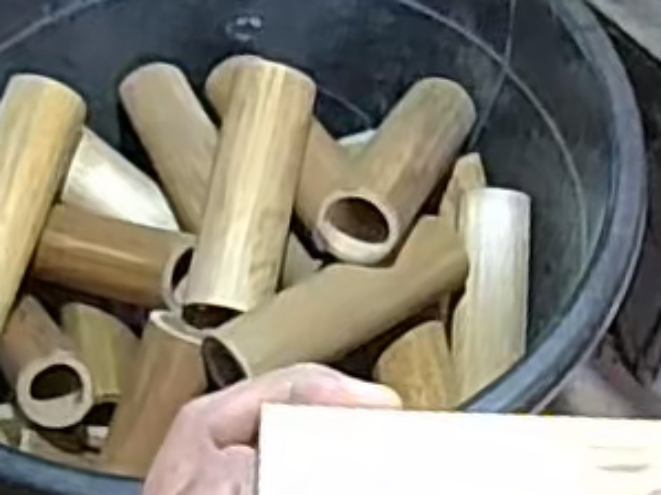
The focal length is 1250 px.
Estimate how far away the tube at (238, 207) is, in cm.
84.1
